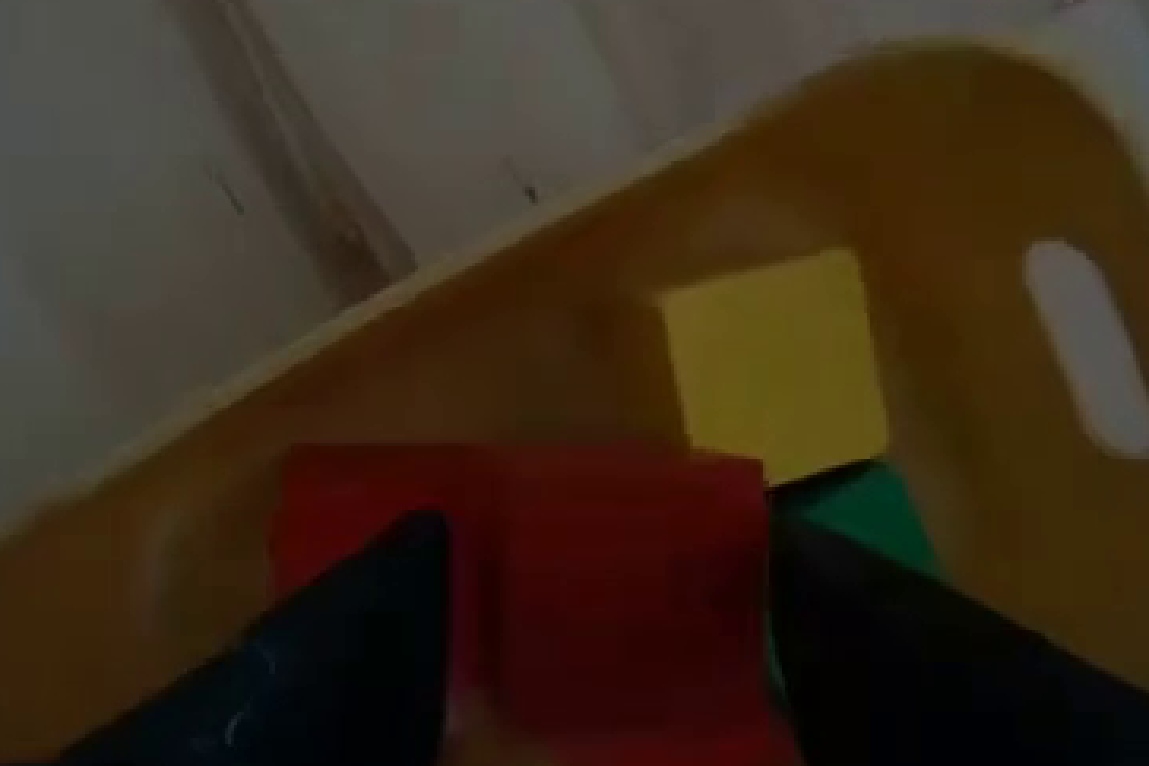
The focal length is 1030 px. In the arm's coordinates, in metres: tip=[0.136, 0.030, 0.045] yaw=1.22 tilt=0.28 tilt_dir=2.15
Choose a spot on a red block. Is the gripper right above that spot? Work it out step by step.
Red block: pixel (593, 640)
Spot straight below the gripper: (627, 554)
Error right in the image ≈ -0.006 m
Error up in the image ≈ -0.006 m
Image right, in the arm's axes = (cos(yaw), sin(yaw)) = (cos(1.22), sin(1.22)) = (0.344, 0.939)
Image up, in the arm's axes = (-sin(yaw), cos(yaw)) = (-0.939, 0.344)
Move = error right × image right + error up × image up = -0.006 × (0.344, 0.939) + (-0.006) × (-0.939, 0.344) = (0.004, -0.008) m
New position = tip + move = (0.136, 0.030) + (0.004, -0.008) = (0.140, 0.022) m
Length of the move = √(0.004² + (-0.008)²) = 0.009 m
Lined up (within 0.02 m)? 0.009 < 0.02, so yes
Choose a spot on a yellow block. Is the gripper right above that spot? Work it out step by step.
Yellow block: pixel (777, 356)
Spot straight below the gripper: (627, 554)
Error right in the image ≈ 0.028 m
Error up in the image ≈ 0.017 m
Image right, in the arm's axes = (cos(yaw), sin(yaw)) = (cos(1.22), sin(1.22)) = (0.344, 0.939)
Image up, in the arm's axes = (-sin(yaw), cos(yaw)) = (-0.939, 0.344)
Move = error right × image right + error up × image up = 0.028 × (0.344, 0.939) + 0.017 × (-0.939, 0.344) = (-0.006, 0.032) m
New position = tip + move = (0.136, 0.030) + (-0.006, 0.032) = (0.130, 0.062) m
Length of the move = √((-0.006)² + 0.032²) = 0.033 m
Lined up (within 0.02 m)? 0.033 ≥ 0.02, so no
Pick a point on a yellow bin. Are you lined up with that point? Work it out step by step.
Yellow bin: pixel (992, 213)
Spot straight below the gripper: (627, 554)
Error right in the image ≈ 0.053 m
Error up in the image ≈ 0.036 m
Image right, in the arm's axes = (cos(yaw), sin(yaw)) = (cos(1.22), sin(1.22)) = (0.344, 0.939)
Image up, in the arm's axes = (-sin(yaw), cos(yaw)) = (-0.939, 0.344)
Move = error right × image right + error up × image up = 0.053 × (0.344, 0.939) + 0.036 × (-0.939, 0.344) = (-0.016, 0.062) m
New position = tip + move = (0.136, 0.030) + (-0.016, 0.062) = (0.120, 0.092) m
Length of the move = √((-0.016)² + 0.062²) = 0.064 m
Lined up (within 0.02 m)? 0.064 ≥ 0.02, so no
